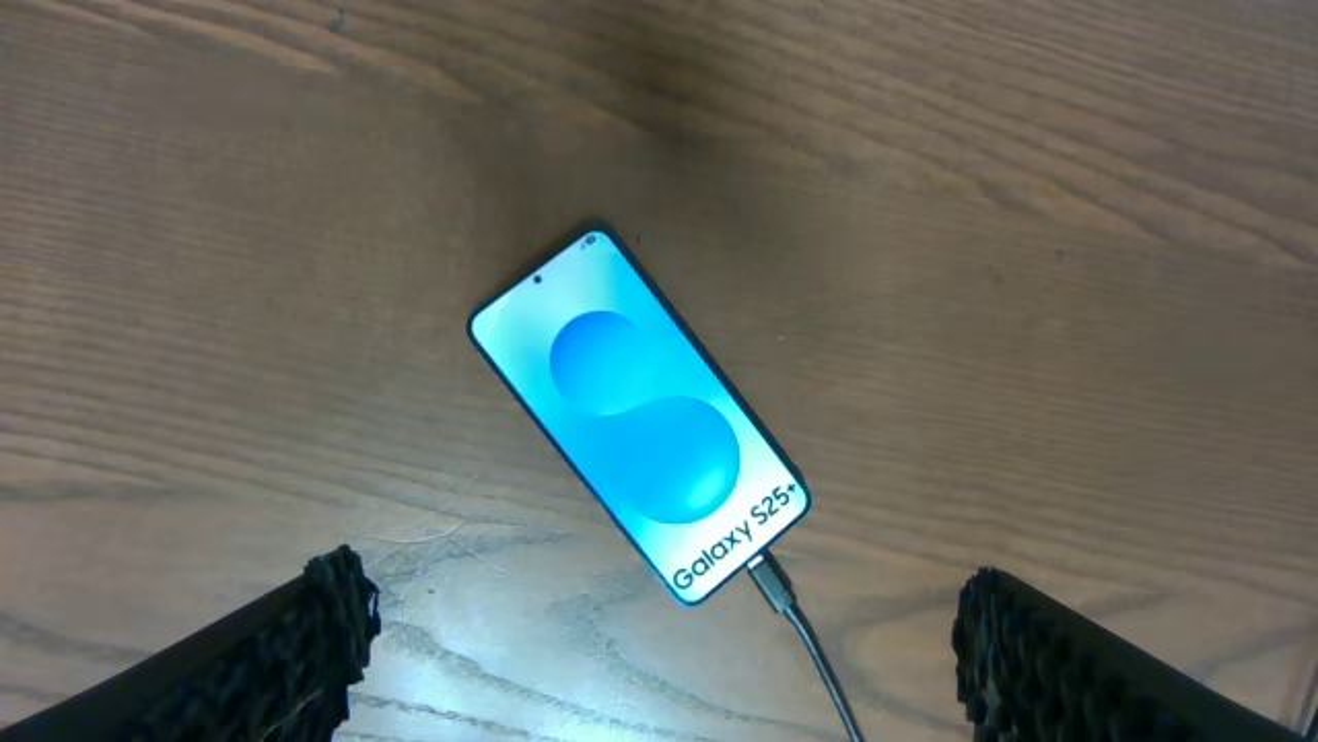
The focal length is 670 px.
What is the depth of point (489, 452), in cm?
28.4
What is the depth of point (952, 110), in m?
0.33
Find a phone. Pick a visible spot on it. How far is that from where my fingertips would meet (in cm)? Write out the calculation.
Where the fingertips would meet: pixel (657, 608), depth ~ 9.5 cm
Phone: pixel (587, 343), depth ~ 28.5 cm
Ahead = object depth - fingertip depth = 28.5 - 9.5 = 19.0 cm
Right of the fingertips ~ -3.1 cm
Down from the fingertips ~ -4.6 cm
Distance = sqrt(ahead**2 + right**2 + down**2) = sqrt(19.0**2 + (-3.1)**2 + (-4.6)**2) = 19.8 cm
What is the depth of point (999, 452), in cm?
32.2
